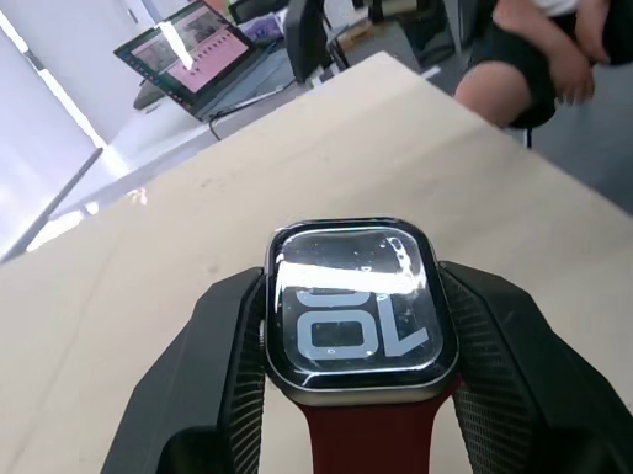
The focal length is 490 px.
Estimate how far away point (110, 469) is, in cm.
5.6
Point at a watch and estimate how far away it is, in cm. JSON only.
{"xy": [360, 339], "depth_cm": 8.3}
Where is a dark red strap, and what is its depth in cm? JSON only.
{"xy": [371, 449], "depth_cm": 8.3}
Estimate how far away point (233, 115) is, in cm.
81.0
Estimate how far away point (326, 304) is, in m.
0.089
